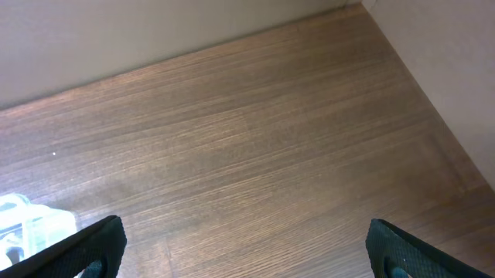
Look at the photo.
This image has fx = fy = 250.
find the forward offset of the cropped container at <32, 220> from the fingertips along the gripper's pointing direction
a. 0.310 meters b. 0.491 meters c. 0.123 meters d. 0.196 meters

d

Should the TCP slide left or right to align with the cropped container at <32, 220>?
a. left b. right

a

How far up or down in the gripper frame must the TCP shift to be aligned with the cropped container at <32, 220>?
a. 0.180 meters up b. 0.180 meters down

b

